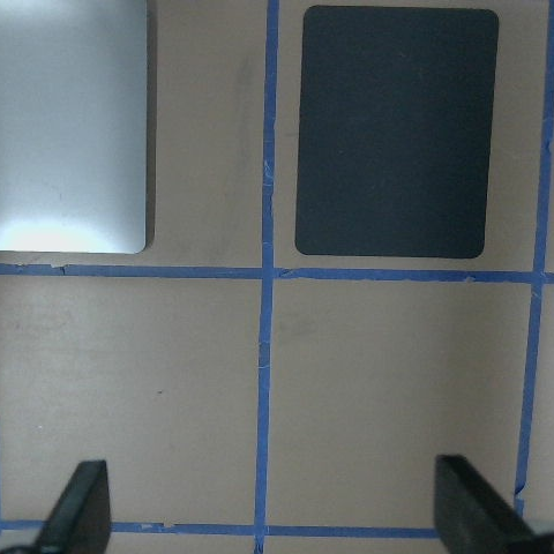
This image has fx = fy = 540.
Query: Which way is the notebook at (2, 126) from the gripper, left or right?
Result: left
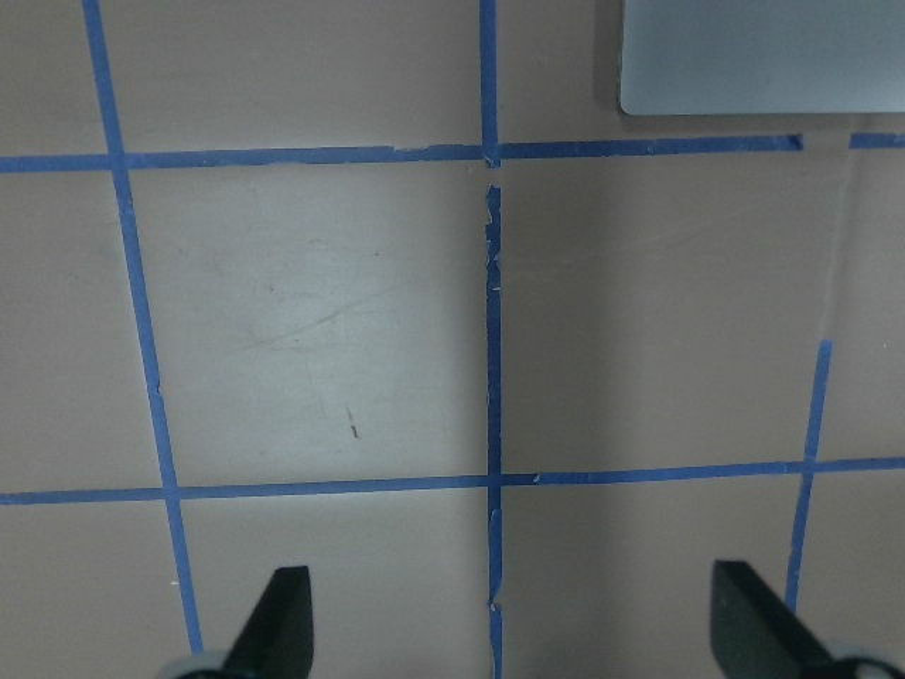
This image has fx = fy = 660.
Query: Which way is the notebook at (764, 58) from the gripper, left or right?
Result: right
